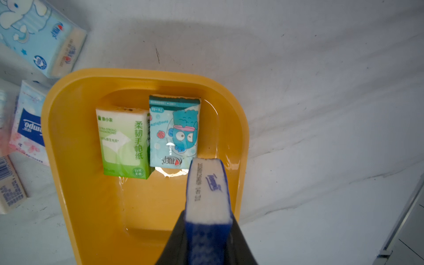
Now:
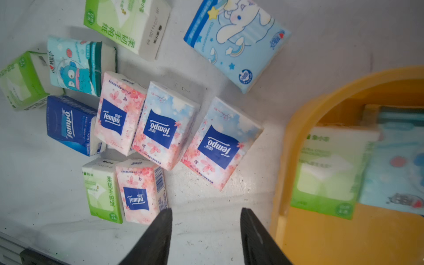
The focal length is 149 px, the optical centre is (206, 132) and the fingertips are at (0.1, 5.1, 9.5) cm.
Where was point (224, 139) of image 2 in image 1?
[37, 120]
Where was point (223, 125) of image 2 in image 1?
[34, 107]
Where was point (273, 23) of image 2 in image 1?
[50, 15]
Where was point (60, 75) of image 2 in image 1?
out of view
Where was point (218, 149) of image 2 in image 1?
[36, 130]
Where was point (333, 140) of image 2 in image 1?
[114, 121]
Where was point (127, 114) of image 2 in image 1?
out of view
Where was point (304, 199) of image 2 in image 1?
[111, 167]
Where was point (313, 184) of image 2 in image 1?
[113, 155]
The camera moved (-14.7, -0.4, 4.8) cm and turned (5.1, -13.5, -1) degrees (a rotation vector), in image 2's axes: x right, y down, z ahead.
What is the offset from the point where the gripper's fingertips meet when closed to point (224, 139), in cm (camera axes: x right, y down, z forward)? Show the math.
Match in image 1: (37, 120)
Lens distortion: small
Corrected for the turn = (37, 120) rotated by (-5.1, 13.5, 1) degrees = (102, 132)
Disparity in x = 102 - 224 = -122 px
Pixels from centre = 102 - 206 = -104 px
Depth = (focal length * move right - pixels from centre * move ahead) / disparity = (149 * (-14.7) - (-104) * 4.8) / (-122) = (-2190.3 - (-499.2)) / (-122) = -1691.1 / (-122) = 13.9 cm
Right of the camera = (x - centre x) * depth / focal length = (224 - 206) * 13.9 / 149 = 1.7 cm
Down from the camera = (y - centre y) * depth / focal length = (139 - 132) * 13.9 / 149 = 0.7 cm
From the fingertips = (right, down, depth) - fingertips = (1.7, 0.7, 13.9) - (0.1, 5.1, 9.5) = (1.6, -4.4, 4.4) cm
Between the fingers? no
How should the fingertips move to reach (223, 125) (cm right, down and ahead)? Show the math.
Match in image 1: (34, 107)
Lens distortion: small
Corrected for the turn = (34, 107) rotated by (-5.1, 13.5, 1) degrees = (101, 122)
Disparity in x = 101 - 223 = -122 px
Pixels from centre = 101 - 206 = -105 px
Depth = (focal length * move right - pixels from centre * move ahead) / disparity = (149 * (-14.7) - (-105) * 4.8) / (-122) = (-2190.3 - (-504)) / (-122) = -1686.3 / (-122) = 13.8 cm
Right of the camera = (x - centre x) * depth / focal length = (223 - 206) * 13.8 / 149 = 1.6 cm
Down from the camera = (y - centre y) * depth / focal length = (125 - 132) * 13.8 / 149 = -0.6 cm
From the fingertips = (right, down, depth) - fingertips = (1.6, -0.6, 13.8) - (0.1, 5.1, 9.5) = (1.5, -5.7, 4.3) cm
Between the fingers? no
